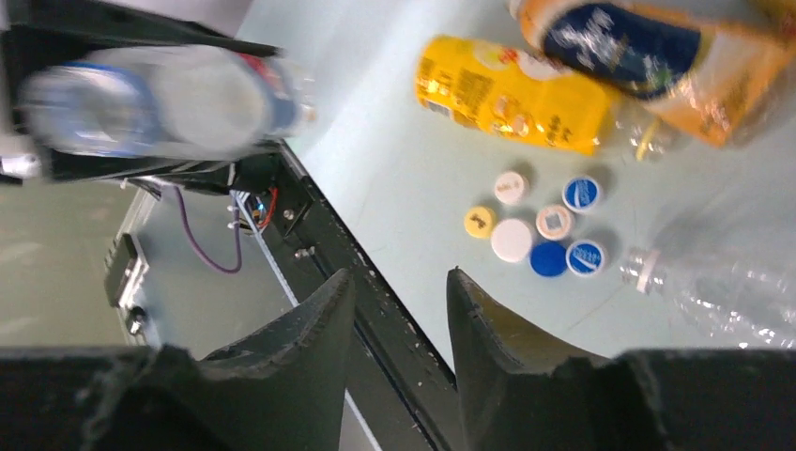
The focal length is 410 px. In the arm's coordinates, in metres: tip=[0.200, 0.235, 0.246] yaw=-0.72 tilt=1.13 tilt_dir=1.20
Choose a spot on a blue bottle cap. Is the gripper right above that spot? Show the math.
Blue bottle cap: at (548, 254)
Going straight down, the gripper lands at: (570, 275)
Gap right in the picture ≈ -0.014 m
Gap up in the picture ≈ 0.018 m
Picture right, in the arm's axes = (cos(yaw), sin(yaw)) = (cos(-0.72), sin(-0.72)) = (0.752, -0.659)
Picture up, in the arm's axes = (-sin(yaw), cos(yaw)) = (0.659, 0.752)
Move = gap right × picture right + gap up × picture up = -0.014 × (0.752, -0.659) + 0.018 × (0.659, 0.752) = (0.001, 0.023) m
New position = tip + move = (0.200, 0.235) + (0.001, 0.023) = (0.201, 0.258) m
Distance to move = √(0.001² + 0.023²) = 0.023 m
Lined up (within 0.02 m)? 0.023 ≥ 0.02, so no
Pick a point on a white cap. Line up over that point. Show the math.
White cap: at (512, 237)
Going straight down, the gripper lands at: (570, 275)
Gap right in the picture ≈ -0.044 m
Gap up in the picture ≈ 0.035 m
Picture right, in the arm's axes = (cos(yaw), sin(yaw)) = (cos(-0.72), sin(-0.72)) = (0.752, -0.659)
Picture up, in the arm's axes = (-sin(yaw), cos(yaw)) = (0.659, 0.752)
Move = gap right × picture right + gap up × picture up = -0.044 × (0.752, -0.659) + 0.035 × (0.659, 0.752) = (-0.010, 0.055) m
New position = tip + move = (0.200, 0.235) + (-0.010, 0.055) = (0.190, 0.290) m
Distance to move = √((-0.010)² + 0.055²) = 0.056 m
Lined up to begin with (within 0.02 m)? 0.056 ≥ 0.02, so no
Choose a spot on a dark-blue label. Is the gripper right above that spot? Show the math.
Dark-blue label: at (631, 51)
Going straight down, the gripper lands at: (570, 275)
Gap right in the picture ≈ 0.064 m
Gap up in the picture ≈ 0.151 m
Picture right, in the arm's axes = (cos(yaw), sin(yaw)) = (cos(-0.72), sin(-0.72)) = (0.752, -0.659)
Picture up, in the arm's axes = (-sin(yaw), cos(yaw)) = (0.659, 0.752)
Move = gap right × picture right + gap up × picture up = 0.064 × (0.752, -0.659) + 0.151 × (0.659, 0.752) = (0.148, 0.071) m
New position = tip + move = (0.200, 0.235) + (0.148, 0.071) = (0.348, 0.306) m
Distance to move = √(0.148² + 0.071²) = 0.164 m
Lined up (within 0.02 m)? 0.164 ≥ 0.02, so no
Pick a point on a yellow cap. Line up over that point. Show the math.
Yellow cap: at (479, 218)
Going straight down, the gripper lands at: (570, 275)
Gap right in the picture ≈ -0.075 m
Gap up in the picture ≈ 0.054 m
Picture right, in the arm's axes = (cos(yaw), sin(yaw)) = (cos(-0.72), sin(-0.72)) = (0.752, -0.659)
Picture up, in the arm's axes = (-sin(yaw), cos(yaw)) = (0.659, 0.752)
Move = gap right × picture right + gap up × picture up = -0.075 × (0.752, -0.659) + 0.054 × (0.659, 0.752) = (-0.021, 0.090) m
New position = tip + move = (0.200, 0.235) + (-0.021, 0.090) = (0.179, 0.325) m
Distance to move = √((-0.021)² + 0.090²) = 0.092 m
Lined up to begin with (within 0.02 m)? 0.092 ≥ 0.02, so no
